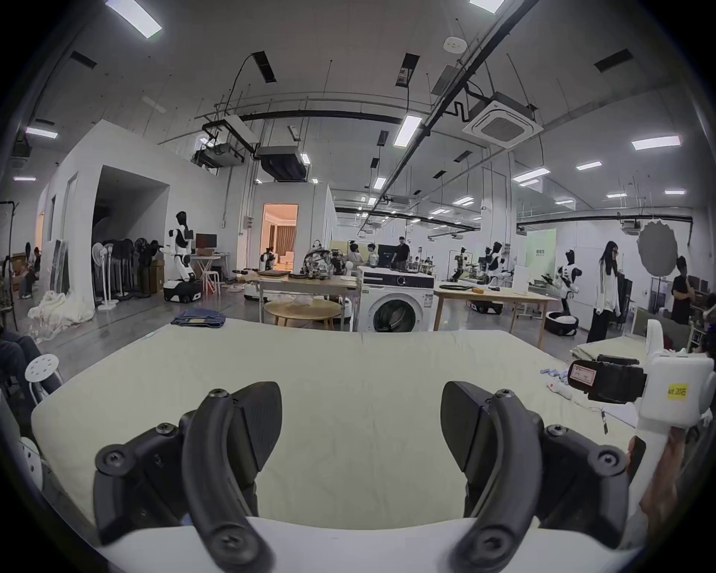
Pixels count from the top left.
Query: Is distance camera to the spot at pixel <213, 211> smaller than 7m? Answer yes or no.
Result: Yes
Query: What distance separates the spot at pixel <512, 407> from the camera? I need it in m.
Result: 0.07m
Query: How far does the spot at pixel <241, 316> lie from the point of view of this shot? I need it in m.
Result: 2.74m
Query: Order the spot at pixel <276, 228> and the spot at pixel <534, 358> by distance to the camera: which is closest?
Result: The spot at pixel <534, 358>
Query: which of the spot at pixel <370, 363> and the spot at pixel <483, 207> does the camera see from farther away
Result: The spot at pixel <483, 207>
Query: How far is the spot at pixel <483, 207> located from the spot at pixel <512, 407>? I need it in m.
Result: 7.99m
